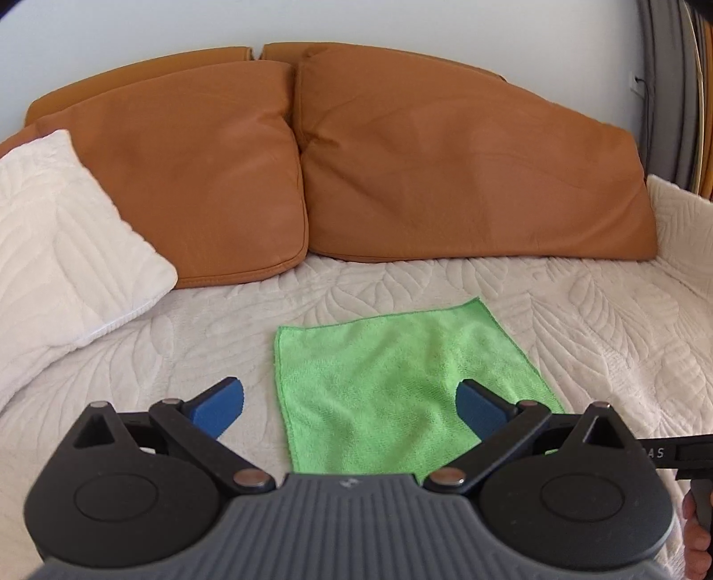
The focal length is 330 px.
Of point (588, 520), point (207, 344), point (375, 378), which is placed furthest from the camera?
point (207, 344)

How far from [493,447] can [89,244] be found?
14.91 inches

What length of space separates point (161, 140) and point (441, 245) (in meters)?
0.46

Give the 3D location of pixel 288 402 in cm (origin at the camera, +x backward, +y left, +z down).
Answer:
(-25.8, 5.1, 8.1)

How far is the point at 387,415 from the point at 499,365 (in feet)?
0.42

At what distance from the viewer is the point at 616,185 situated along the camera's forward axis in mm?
576

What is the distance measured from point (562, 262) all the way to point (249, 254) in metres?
0.55

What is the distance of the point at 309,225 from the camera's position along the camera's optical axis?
0.48 m

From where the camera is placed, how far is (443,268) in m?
0.48

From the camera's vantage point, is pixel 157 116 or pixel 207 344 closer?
pixel 207 344

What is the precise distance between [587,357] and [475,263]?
24.0 cm

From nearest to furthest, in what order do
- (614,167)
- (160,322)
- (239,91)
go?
(160,322) < (239,91) < (614,167)

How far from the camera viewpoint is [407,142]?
48.3 centimetres

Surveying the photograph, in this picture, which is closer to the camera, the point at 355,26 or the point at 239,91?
the point at 239,91

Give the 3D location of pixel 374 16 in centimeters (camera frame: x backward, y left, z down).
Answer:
(-58.4, -5.4, -68.4)

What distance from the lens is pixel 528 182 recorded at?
20.59 inches

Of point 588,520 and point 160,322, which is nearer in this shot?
point 588,520

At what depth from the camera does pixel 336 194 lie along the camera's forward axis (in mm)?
484

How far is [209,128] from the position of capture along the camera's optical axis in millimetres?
419

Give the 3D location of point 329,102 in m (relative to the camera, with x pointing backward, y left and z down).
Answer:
(-0.470, 0.035, -0.321)

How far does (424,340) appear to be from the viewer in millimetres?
326

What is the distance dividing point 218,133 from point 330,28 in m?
0.44

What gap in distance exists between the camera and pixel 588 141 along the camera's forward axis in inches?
23.15
